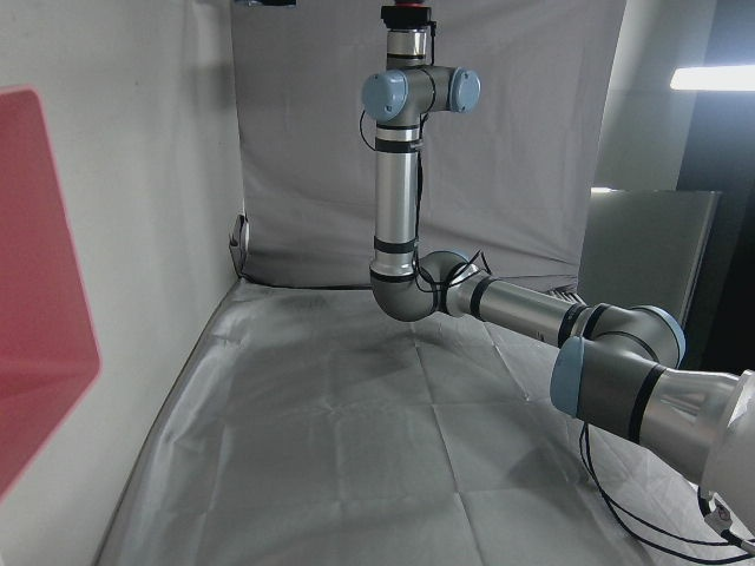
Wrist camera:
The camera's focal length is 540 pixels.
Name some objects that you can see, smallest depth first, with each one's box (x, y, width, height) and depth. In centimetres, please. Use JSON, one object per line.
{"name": "red plastic object", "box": [0, 87, 99, 412], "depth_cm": 45.3}
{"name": "gray panel", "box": [99, 283, 610, 283], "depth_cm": 91.7}
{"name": "gray panel", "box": [232, 0, 392, 290], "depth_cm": 143.3}

